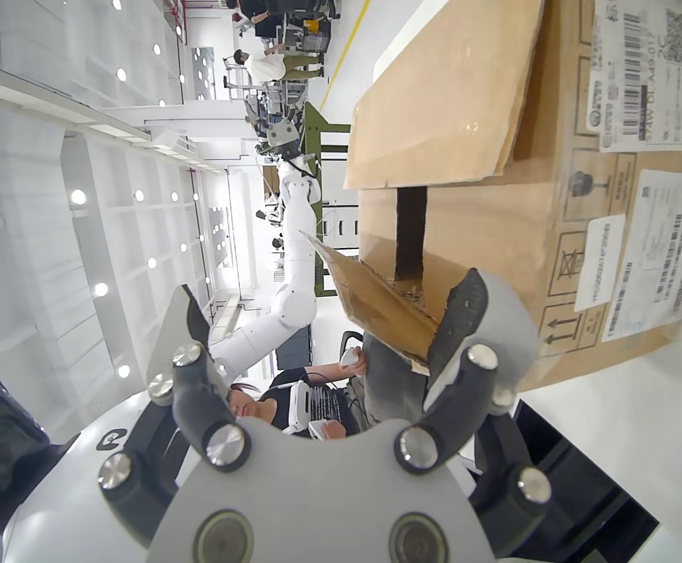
Now determine: point [519, 246] or point [183, 89], which is farther from the camera?
Answer:
Point [183, 89] is farther.
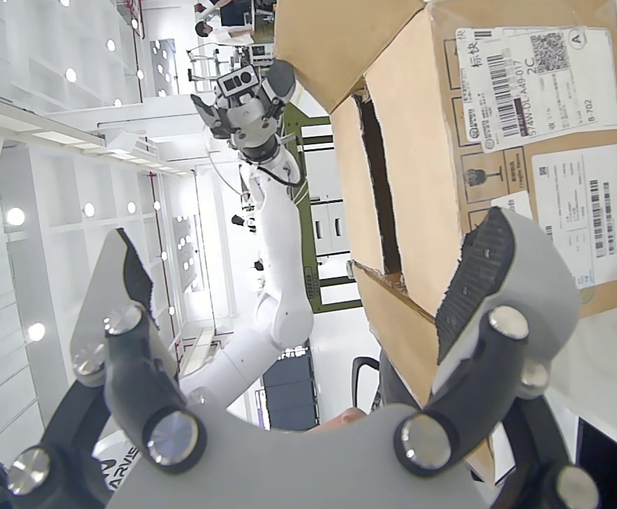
Now determine: point [108, 56] or point [271, 201], which is farther from the camera?
Answer:
Point [108, 56] is farther.
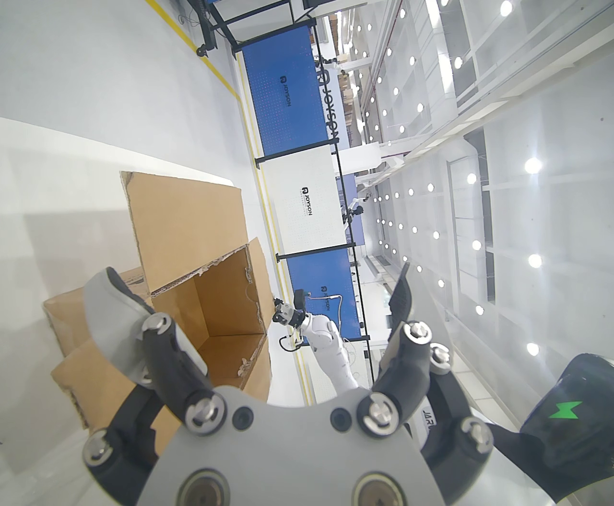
Now determine: point [489, 66] or point [494, 250], which is farther from the camera?
Answer:
Point [494, 250] is farther.
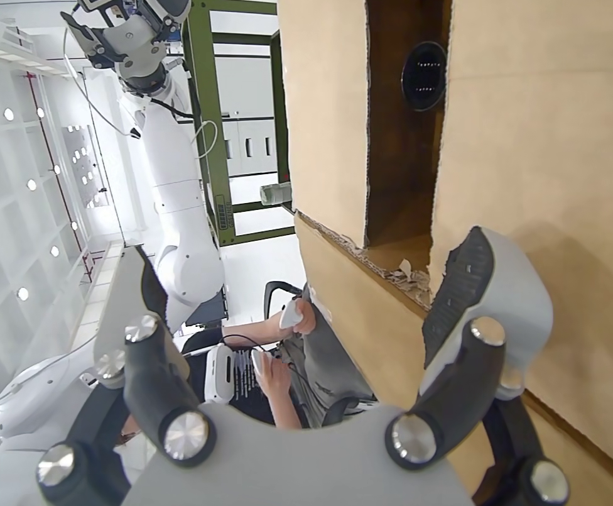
Now determine: point [304, 83] or point [112, 173], which is farther from the camera?
Answer:
Point [112, 173] is farther.
